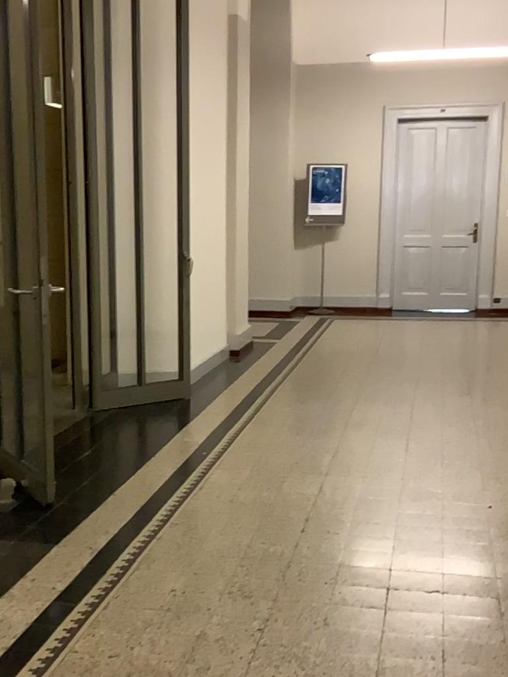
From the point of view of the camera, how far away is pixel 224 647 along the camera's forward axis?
3462 mm

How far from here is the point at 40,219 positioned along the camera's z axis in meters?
4.84

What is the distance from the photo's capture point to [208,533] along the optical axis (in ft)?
15.0

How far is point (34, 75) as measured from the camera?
4734 millimetres

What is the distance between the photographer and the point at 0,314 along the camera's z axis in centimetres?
454

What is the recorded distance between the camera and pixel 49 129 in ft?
16.1
